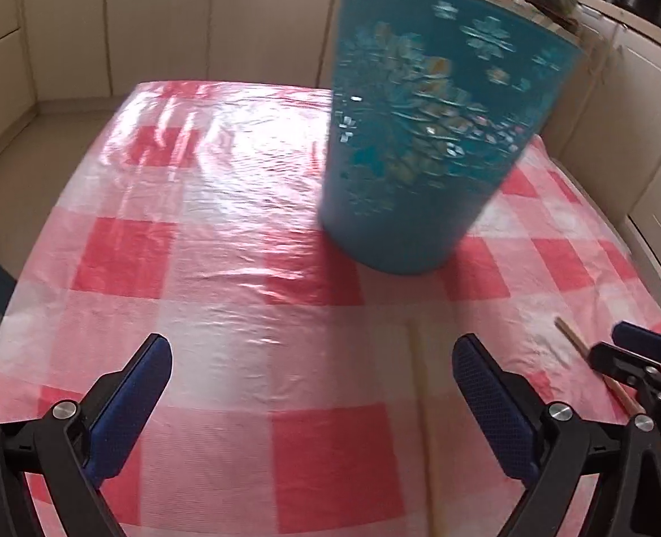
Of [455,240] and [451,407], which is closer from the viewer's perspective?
[451,407]

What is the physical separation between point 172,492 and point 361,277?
0.153 meters

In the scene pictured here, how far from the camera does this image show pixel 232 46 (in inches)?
35.51

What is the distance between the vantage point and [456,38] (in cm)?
9.9

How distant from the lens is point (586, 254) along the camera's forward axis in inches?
10.61

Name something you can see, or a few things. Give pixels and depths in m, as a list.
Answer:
- basket [426, 126]: 0.131 m
- pale stick [426, 408]: 0.159 m

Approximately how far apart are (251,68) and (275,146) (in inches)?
35.97

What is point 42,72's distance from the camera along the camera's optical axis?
2.587ft

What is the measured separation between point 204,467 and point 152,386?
0.175ft

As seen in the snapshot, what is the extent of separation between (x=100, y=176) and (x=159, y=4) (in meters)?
0.979

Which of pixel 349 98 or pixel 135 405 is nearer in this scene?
pixel 135 405

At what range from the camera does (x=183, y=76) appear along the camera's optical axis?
0.958 metres

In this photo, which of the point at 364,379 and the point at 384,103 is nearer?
the point at 384,103

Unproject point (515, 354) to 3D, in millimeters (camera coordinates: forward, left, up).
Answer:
(189, -114, -55)

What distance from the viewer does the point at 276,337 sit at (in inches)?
6.66

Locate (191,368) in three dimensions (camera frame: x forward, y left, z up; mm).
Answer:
(148, 63, -48)

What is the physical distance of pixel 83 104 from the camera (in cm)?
95.1

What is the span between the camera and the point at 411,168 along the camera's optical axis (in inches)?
5.90
